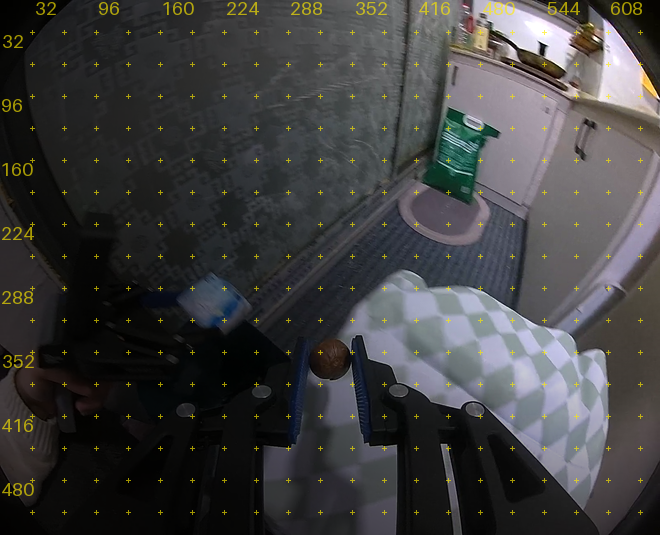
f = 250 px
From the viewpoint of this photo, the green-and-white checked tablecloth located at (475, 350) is 15.9 cm away.
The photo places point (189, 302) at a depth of 23.6 cm.
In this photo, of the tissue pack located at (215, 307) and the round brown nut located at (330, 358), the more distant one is the tissue pack.
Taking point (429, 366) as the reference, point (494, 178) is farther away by 84.0 cm.
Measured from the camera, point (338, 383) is 15.1 cm away.
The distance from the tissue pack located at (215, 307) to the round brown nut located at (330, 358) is 16.5 cm.
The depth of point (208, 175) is 33.7 cm.
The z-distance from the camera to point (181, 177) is 30.0 cm.
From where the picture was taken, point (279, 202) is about 50.3 cm away.
